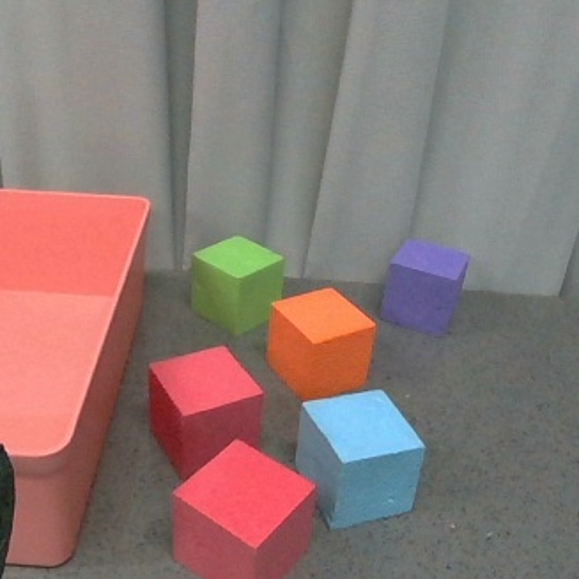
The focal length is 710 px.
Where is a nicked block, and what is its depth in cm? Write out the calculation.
Position in the image: (245, 509)
Edge pixels: (201, 576), (279, 464)
Span in pixels = sqrt((279 - 201)^2 + (576 - 464)^2) = 136 px
Actual span ≈ 7.8 cm
Depth = focal length * actual span / span in pixels = 710 * 7.8 / 136 = 40.7 cm
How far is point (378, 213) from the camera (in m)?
0.681
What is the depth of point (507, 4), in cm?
58.3
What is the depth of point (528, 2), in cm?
57.7
